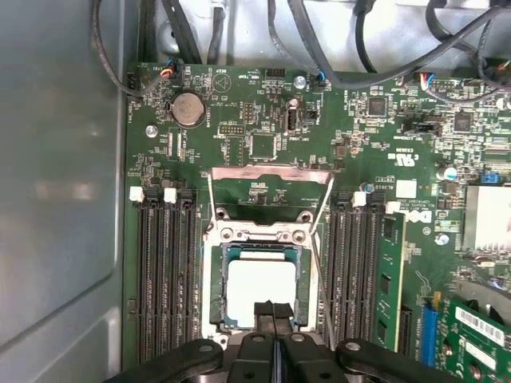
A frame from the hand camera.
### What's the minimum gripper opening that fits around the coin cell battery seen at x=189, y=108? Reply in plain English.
The physical width of the coin cell battery seen at x=189, y=108 comes out to 21 millimeters.

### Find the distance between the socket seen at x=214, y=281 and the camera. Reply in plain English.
The range from the camera to the socket seen at x=214, y=281 is 210 millimeters.

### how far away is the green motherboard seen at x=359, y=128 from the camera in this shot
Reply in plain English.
From the lens, the green motherboard seen at x=359, y=128 is about 209 millimeters away.

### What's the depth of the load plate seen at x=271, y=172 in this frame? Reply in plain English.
By my estimate, the load plate seen at x=271, y=172 is 204 millimeters from the camera.

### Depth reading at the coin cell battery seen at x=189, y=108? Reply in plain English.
The image puts the coin cell battery seen at x=189, y=108 at a depth of 200 millimeters.

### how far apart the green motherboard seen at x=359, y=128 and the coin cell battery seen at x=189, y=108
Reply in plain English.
Measured in 3D, the distance from the green motherboard seen at x=359, y=128 to the coin cell battery seen at x=189, y=108 is 112 millimeters.

